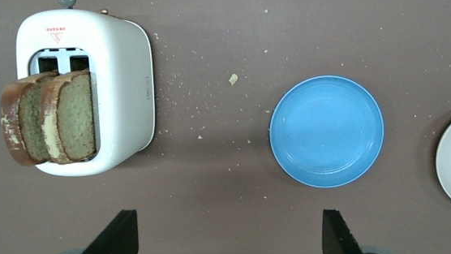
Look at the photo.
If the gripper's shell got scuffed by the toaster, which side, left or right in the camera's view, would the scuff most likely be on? left
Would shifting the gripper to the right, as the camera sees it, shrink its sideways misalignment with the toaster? no
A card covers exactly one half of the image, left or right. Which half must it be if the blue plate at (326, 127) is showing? left
